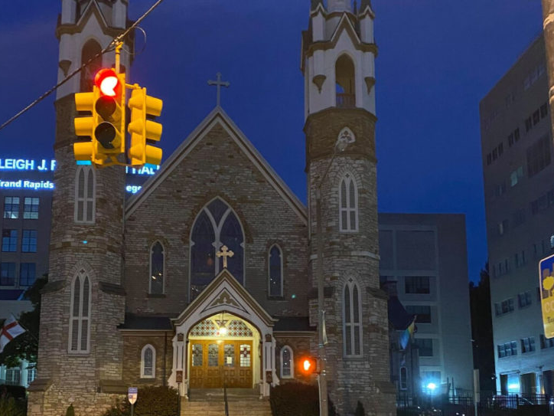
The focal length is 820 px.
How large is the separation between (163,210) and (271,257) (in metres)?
5.25

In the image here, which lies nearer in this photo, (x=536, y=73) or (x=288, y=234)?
(x=288, y=234)

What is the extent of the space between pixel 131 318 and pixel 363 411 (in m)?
10.4

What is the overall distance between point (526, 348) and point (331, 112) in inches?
1471

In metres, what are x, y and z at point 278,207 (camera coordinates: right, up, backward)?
(0.09, 0.03, -36.95)

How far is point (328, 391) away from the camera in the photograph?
1290 inches

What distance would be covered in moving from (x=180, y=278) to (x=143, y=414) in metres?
6.57

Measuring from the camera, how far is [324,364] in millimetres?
23488

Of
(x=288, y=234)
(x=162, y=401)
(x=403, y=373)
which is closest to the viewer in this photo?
(x=162, y=401)

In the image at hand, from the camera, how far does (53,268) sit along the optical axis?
3287cm

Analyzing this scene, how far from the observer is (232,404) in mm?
32282

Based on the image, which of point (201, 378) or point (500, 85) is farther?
point (500, 85)

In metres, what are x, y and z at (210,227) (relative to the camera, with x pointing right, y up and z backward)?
(-2.95, -0.85, -36.32)

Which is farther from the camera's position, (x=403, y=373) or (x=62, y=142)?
(x=403, y=373)

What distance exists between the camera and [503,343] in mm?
70373

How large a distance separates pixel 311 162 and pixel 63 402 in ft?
47.5

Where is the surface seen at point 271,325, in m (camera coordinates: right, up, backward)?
(-0.24, -4.78, -33.28)

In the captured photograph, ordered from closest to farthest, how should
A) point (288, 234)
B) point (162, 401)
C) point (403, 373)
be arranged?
point (162, 401), point (288, 234), point (403, 373)

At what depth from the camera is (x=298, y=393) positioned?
31713 mm

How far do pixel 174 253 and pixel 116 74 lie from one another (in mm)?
25182

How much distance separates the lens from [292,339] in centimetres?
3452

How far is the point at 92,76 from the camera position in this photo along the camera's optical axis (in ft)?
117

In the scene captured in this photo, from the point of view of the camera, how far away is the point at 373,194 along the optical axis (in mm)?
35662
